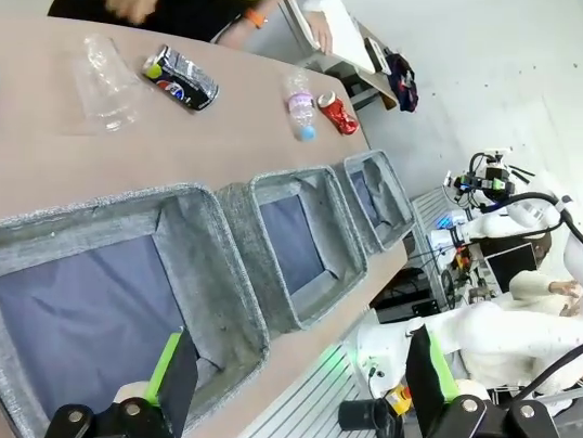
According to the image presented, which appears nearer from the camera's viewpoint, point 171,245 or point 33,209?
point 33,209

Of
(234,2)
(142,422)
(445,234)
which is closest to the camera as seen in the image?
(142,422)

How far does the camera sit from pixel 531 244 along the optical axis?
2598 mm

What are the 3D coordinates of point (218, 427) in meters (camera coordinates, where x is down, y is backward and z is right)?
(0.257, -0.433, -0.089)

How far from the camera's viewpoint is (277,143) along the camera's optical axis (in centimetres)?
75.9

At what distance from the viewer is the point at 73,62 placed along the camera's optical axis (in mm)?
421

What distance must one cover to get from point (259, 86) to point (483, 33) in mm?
3373

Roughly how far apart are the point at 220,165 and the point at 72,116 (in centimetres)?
24.9

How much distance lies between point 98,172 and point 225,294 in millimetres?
208

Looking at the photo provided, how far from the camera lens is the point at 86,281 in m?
0.36

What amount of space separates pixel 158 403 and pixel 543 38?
403.5 cm

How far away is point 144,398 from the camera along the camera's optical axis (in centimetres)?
9.5

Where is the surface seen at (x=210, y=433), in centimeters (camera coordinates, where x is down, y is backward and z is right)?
(25.9, -42.2, -9.7)

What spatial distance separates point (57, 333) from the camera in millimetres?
315

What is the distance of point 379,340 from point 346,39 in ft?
3.79

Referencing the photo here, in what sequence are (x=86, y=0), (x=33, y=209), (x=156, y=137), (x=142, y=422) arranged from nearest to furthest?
(x=142, y=422), (x=33, y=209), (x=156, y=137), (x=86, y=0)

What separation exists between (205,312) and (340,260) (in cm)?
35.0

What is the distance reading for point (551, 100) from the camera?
2967 millimetres

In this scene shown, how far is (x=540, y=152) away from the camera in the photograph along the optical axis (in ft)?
10.27

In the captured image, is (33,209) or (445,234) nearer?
(33,209)

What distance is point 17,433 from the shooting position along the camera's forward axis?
0.24 meters

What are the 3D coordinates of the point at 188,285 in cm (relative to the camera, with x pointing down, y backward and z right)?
(8.1, -46.2, -12.6)

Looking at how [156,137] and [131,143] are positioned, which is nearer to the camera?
[131,143]
